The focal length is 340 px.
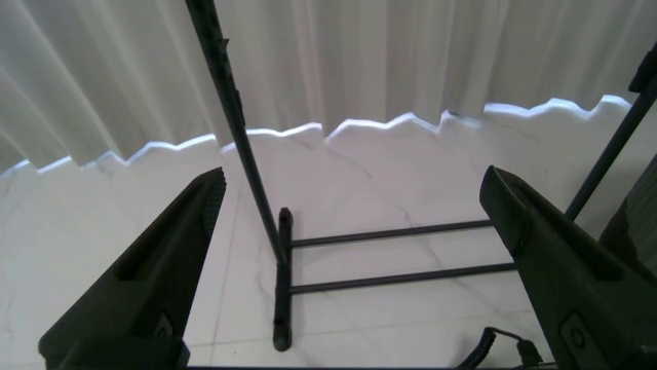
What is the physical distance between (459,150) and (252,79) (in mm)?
789

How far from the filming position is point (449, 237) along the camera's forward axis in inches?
36.44

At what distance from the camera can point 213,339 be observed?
2.584ft

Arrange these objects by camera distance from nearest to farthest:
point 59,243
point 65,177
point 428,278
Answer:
point 428,278
point 59,243
point 65,177

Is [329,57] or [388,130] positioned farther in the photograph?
[388,130]

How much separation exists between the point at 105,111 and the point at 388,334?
1.214 meters

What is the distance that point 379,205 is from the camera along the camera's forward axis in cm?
104.0

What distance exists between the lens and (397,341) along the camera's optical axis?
744mm

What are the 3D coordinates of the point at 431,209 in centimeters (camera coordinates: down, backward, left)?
(6.8, -100.7, -31.6)

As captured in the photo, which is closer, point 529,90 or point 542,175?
point 542,175

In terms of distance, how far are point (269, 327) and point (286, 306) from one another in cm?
6.5

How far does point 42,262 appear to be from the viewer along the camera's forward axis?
994 mm

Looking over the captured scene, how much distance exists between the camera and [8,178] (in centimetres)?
128.7

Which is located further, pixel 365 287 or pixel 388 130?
pixel 388 130

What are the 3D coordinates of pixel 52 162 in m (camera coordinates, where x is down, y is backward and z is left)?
(-0.096, -1.316, 1.104)

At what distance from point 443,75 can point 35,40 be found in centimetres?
134.1

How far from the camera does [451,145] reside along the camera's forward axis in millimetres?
1217

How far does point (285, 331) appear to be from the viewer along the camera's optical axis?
0.752m

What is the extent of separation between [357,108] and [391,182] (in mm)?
359

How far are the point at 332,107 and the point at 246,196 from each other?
1.502 ft

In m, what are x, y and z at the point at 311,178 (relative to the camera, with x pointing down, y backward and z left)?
(-0.029, -1.156, 0.055)

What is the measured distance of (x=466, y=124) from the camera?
1298 millimetres

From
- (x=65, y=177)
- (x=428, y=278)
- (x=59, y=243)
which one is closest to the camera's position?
(x=428, y=278)
